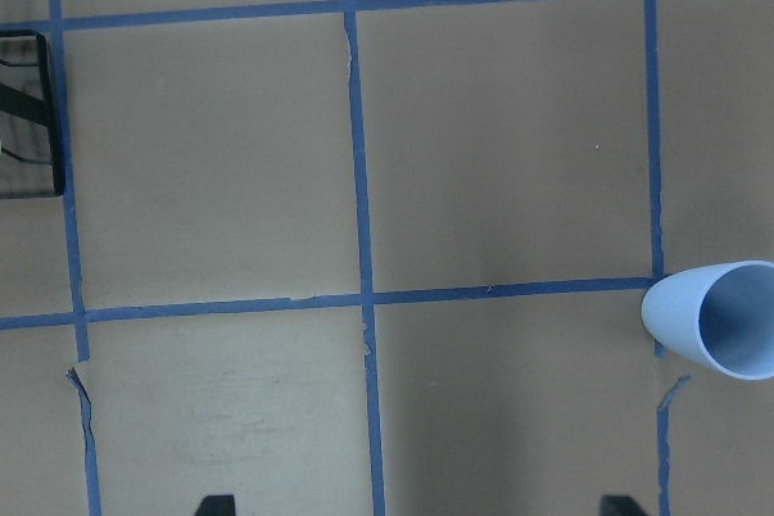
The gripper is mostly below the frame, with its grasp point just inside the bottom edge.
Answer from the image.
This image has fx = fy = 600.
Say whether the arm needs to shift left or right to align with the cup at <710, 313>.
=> right
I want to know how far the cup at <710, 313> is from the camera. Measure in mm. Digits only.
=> 484
